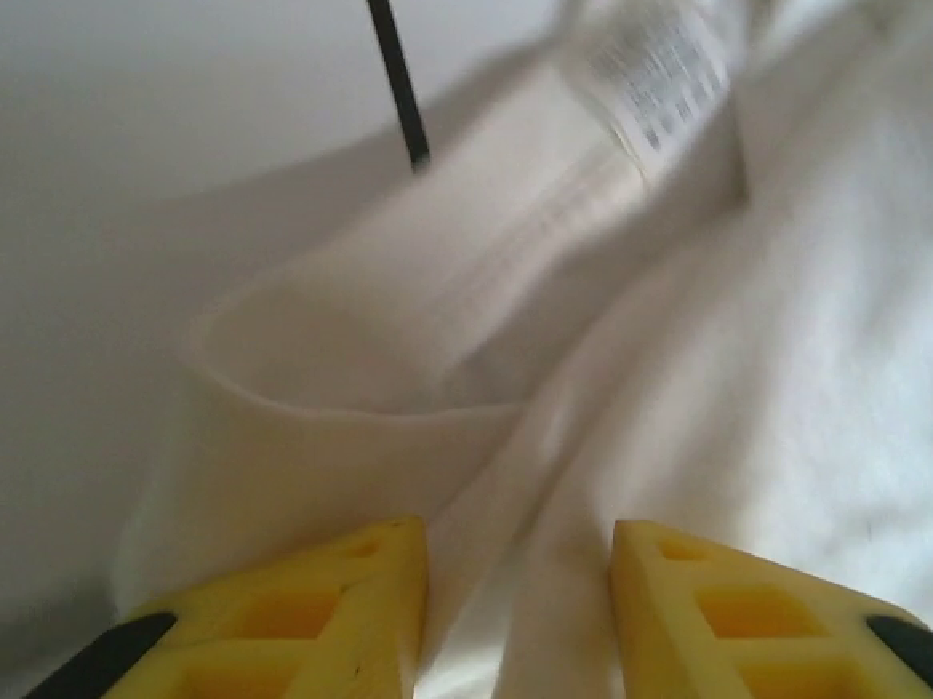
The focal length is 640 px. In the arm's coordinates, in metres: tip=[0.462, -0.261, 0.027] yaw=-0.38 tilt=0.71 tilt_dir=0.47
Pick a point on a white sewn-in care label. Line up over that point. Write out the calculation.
White sewn-in care label: at (653, 72)
Spot straight below the gripper: (481, 529)
Gap right in the picture ≈ 0.039 m
Gap up in the picture ≈ 0.087 m
Picture right, in the arm's axes = (cos(yaw), sin(yaw)) = (cos(-0.38), sin(-0.38)) = (0.929, -0.371)
Picture up, in the arm's axes = (-sin(yaw), cos(yaw)) = (0.371, 0.929)
Move = gap right * picture right + gap up * picture up = 0.039 * (0.929, -0.371) + 0.087 * (0.371, 0.929) = (0.069, 0.066) m
New position = tip + move = (0.462, -0.261) + (0.069, 0.066) = (0.531, -0.195) m
Distance to move = sqrt(0.069^2 + 0.066^2) = 0.095 m
Lined up already (within 0.02 m)? 0.095 >= 0.02, so no
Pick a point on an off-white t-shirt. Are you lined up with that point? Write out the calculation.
Off-white t-shirt: at (832, 347)
Spot straight below the gripper: (481, 529)
Gap right in the picture ≈ 0.098 m
Gap up in the picture ≈ 0.030 m
Picture right, in the arm's axes = (cos(yaw), sin(yaw)) = (cos(-0.38), sin(-0.38)) = (0.929, -0.371)
Picture up, in the arm's axes = (-sin(yaw), cos(yaw)) = (0.371, 0.929)
Move = gap right * picture right + gap up * picture up = 0.098 * (0.929, -0.371) + 0.030 * (0.371, 0.929) = (0.102, -0.008) m
New position = tip + move = (0.462, -0.261) + (0.102, -0.008) = (0.564, -0.269) m
Distance to move = sqrt(0.102^2 + (-0.008)^2) = 0.102 m
Lined up (within 0.02 m)? 0.102 >= 0.02, so no
